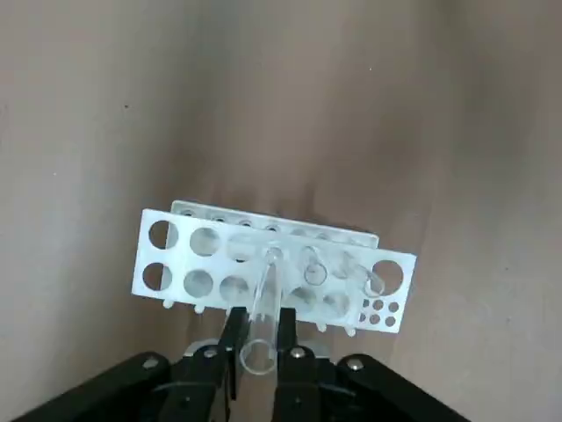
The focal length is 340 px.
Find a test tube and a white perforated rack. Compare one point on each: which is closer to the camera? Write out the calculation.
Test tube: pixel (258, 353), depth ≈ 12.7 cm
White perforated rack: pixel (212, 259), depth ≈ 26.4 cm
Depths: 12.7 < 26.4
Closer to the camera: test tube
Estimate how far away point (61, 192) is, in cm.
34.5
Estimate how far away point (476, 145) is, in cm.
36.7
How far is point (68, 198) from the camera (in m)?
0.346
